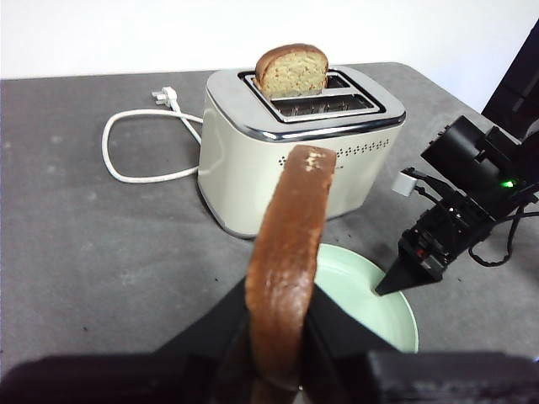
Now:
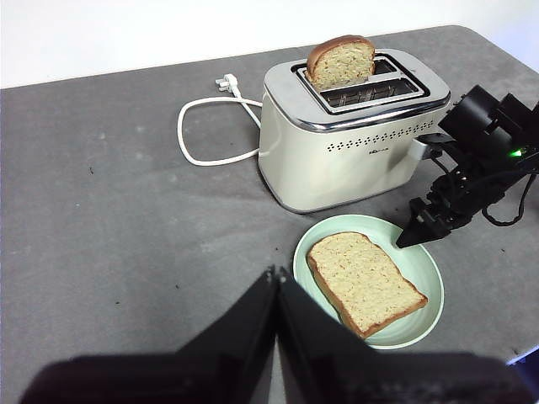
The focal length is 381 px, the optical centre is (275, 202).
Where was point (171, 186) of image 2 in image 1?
[89, 205]
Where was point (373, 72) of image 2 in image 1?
[326, 87]
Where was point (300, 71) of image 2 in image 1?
[248, 78]
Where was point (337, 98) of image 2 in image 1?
[288, 109]
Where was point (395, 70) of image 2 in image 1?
[348, 86]
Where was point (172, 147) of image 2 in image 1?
[94, 161]
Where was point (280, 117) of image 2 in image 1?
[225, 126]
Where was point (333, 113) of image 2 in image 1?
[285, 122]
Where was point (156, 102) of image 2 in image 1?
[79, 111]
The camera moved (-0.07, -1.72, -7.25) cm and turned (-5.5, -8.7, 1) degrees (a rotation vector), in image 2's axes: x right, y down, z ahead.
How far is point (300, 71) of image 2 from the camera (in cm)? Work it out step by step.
In image 1: (248, 78)
Lens distortion: small
Without the rotation = (248, 78) rotated by (5.5, 8.7, -1) degrees = (304, 36)
Parallax in y = 36 - 71 = -35 px
Pixels from centre = 36 - 202 = -166 px
Depth = (focal length * move down - pixels from centre * move ahead) / parallax = (381 * (-1.72) - (-166) * (-7.25)) / (-35) = (-655.32 - 1203.5) / (-35) = -1858.82 / (-35) = 53.1 cm
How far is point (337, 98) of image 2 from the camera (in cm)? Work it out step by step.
In image 1: (288, 109)
Lens distortion: small
Without the rotation = (288, 109) rotated by (5.5, 8.7, -1) degrees = (346, 66)
Parallax in y = 66 - 98 = -32 px
Pixels from centre = 66 - 202 = -136 px
Depth = (focal length * move down - pixels from centre * move ahead) / parallax = (381 * (-1.72) - (-136) * (-7.25)) / (-32) = (-655.32 - 986) / (-32) = -1641.32 / (-32) = 51.3 cm
